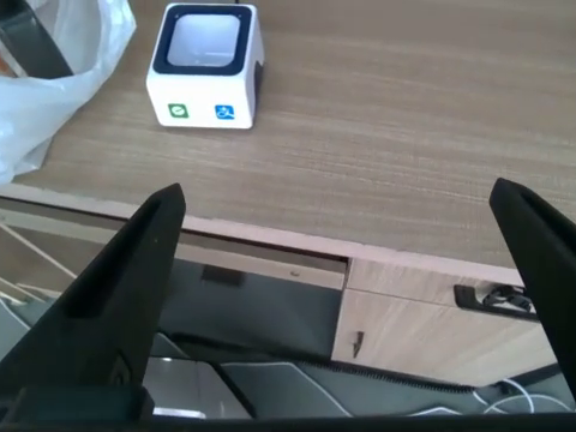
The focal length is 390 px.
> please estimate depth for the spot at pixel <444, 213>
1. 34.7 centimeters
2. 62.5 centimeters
1
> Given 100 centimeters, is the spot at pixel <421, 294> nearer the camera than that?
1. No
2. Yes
2
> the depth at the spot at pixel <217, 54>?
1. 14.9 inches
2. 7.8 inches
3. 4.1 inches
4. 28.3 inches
1
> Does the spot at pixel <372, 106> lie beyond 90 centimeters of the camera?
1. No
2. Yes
1
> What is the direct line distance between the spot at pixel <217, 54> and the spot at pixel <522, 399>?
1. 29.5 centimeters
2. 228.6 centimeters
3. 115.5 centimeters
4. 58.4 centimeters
3
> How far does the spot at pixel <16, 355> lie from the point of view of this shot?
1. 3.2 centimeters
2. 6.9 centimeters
2
